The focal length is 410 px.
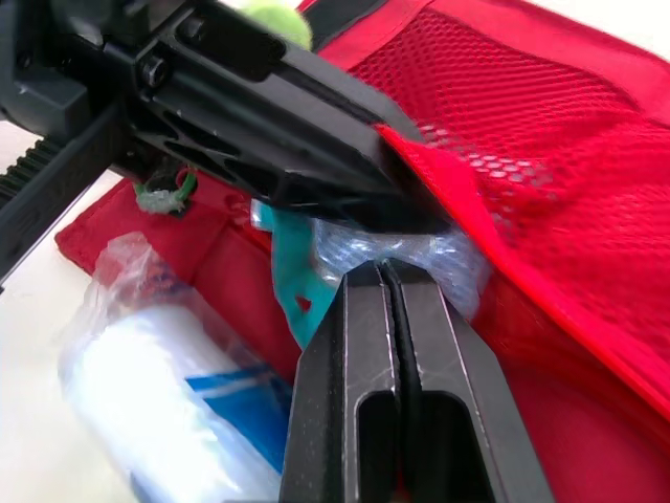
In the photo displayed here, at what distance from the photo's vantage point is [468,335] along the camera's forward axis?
2.58 inches

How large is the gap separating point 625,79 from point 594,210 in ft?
0.281

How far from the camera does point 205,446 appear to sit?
0.095 metres

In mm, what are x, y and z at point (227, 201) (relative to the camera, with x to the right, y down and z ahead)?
(-36, -16, 137)

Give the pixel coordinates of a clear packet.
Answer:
(440,256)

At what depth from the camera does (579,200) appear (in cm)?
10.8

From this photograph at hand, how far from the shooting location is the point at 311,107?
0.282 feet

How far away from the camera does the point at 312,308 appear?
108mm

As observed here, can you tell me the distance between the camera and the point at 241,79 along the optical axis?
85mm

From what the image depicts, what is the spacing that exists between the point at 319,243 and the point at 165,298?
0.046 metres

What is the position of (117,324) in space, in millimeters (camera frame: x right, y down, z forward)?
(-58, 19, 109)

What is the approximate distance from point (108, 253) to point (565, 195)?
134mm

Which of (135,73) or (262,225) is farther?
(262,225)

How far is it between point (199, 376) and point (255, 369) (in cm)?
1.5

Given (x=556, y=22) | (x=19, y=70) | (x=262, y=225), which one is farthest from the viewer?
(x=556, y=22)

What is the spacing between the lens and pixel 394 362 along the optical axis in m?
0.060

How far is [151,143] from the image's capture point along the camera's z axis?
98 millimetres

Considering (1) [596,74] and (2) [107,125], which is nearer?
(2) [107,125]
